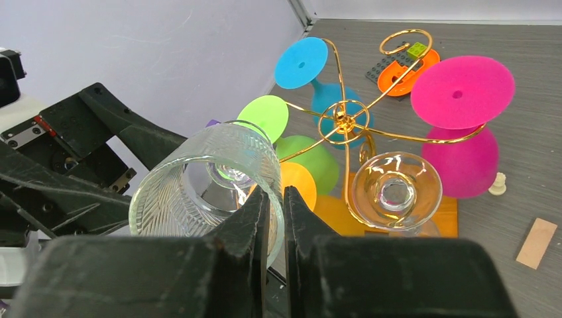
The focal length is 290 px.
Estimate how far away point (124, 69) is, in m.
0.660
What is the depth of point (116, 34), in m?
0.625
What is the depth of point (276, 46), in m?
0.954
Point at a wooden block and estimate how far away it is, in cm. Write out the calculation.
Location: (543, 228)
Opposite edges: (525, 264), (547, 221)
Apparent span = sqrt((547 - 525)^2 + (264 - 221)^2) = 48 px
True span ≈ 7.4 cm
Distance = focal length * true span / apparent span = 290 * 7.4 / 48 = 44.7 cm
